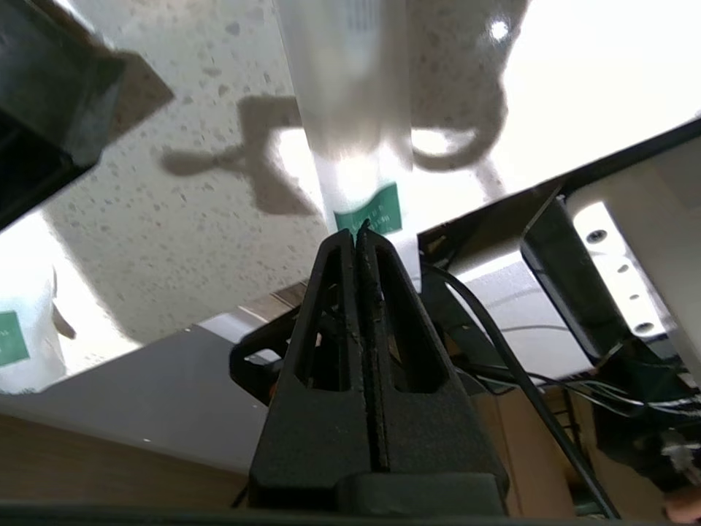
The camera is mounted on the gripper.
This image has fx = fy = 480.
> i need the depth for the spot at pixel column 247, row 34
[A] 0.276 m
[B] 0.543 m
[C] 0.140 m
C
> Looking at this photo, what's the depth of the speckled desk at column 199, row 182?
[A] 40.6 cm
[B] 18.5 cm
B
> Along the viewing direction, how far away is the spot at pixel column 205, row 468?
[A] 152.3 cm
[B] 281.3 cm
A
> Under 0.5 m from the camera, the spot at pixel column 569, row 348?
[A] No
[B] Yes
B
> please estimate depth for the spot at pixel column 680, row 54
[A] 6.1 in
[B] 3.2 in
A
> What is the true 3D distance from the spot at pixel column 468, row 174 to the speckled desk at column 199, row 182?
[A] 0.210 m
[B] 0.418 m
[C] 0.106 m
C
